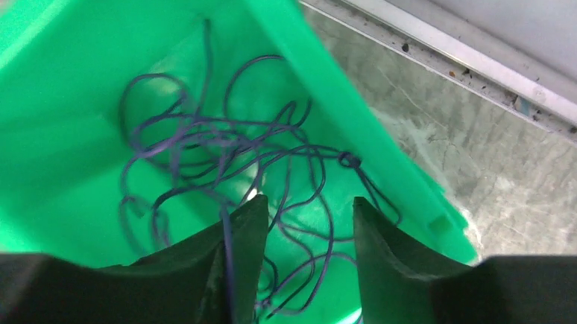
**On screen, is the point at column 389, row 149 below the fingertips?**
No.

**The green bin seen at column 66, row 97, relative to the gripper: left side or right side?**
Left for the green bin seen at column 66, row 97.

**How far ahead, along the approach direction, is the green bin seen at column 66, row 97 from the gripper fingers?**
16 mm in the pointing direction.

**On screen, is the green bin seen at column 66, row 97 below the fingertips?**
No.

